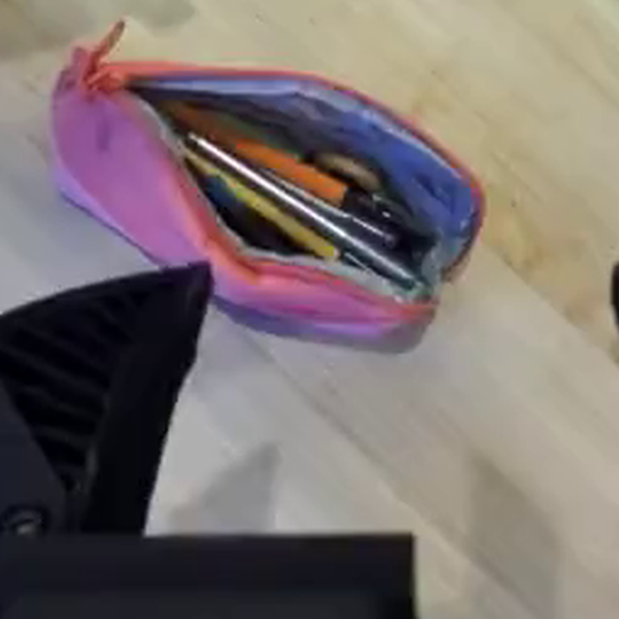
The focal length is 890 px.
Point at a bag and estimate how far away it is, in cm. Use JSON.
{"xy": [303, 293], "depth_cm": 42.1}
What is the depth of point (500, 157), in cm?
54.2
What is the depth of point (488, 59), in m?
0.564
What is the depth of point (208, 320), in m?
0.475
